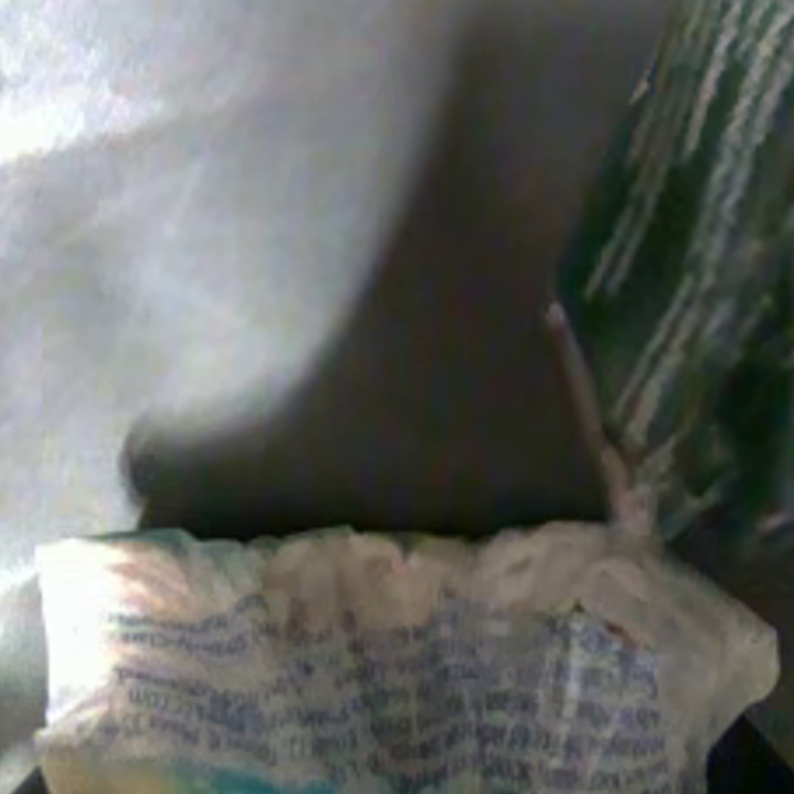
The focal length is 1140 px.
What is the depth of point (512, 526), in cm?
9.0
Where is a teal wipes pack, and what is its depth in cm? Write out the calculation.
Pixel: (383, 736)
Edge pixels: (40, 743), (711, 743)
Span in pixels = 711 - 40 = 671 px
True span: about 4.5 cm
Distance from the camera = focal length * true span / span in pixels = 1140 * 4.5 / 671 = 7.6 cm
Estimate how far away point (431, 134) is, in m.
0.07
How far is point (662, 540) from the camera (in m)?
0.09
